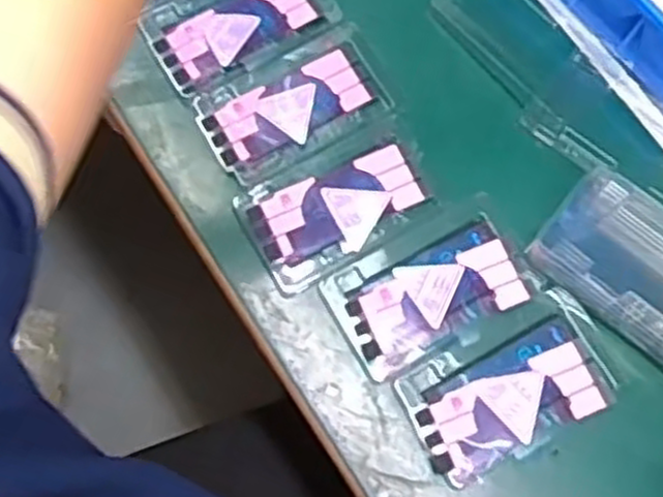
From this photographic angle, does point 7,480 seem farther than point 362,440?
No

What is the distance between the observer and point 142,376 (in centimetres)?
119.6

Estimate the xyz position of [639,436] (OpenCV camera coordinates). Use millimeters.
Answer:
(186, 114, 503)

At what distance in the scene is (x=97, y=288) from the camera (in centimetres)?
113.8

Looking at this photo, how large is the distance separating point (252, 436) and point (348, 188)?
0.823 ft

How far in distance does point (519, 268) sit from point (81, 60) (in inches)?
12.41

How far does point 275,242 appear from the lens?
0.519 m

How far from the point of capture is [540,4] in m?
0.585

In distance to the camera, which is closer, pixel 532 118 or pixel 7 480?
pixel 7 480

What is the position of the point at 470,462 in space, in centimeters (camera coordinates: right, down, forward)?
(8.2, 12.7, 49.0)

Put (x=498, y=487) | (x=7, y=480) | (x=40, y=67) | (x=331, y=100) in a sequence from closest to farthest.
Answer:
(x=7, y=480) < (x=40, y=67) < (x=498, y=487) < (x=331, y=100)

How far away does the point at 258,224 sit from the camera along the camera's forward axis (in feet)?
1.714

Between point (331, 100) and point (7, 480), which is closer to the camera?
point (7, 480)

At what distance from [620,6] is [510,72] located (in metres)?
0.082

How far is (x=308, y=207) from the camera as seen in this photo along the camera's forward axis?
0.528 m

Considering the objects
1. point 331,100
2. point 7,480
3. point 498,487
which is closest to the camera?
point 7,480

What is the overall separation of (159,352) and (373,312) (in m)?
0.741

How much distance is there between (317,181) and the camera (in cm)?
53.6

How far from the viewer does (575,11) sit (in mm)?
579

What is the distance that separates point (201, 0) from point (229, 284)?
204 millimetres

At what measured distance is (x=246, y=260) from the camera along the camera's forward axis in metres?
0.523

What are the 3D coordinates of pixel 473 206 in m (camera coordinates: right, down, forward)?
(0.092, -0.028, 0.536)

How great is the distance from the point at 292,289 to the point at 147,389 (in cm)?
74.9
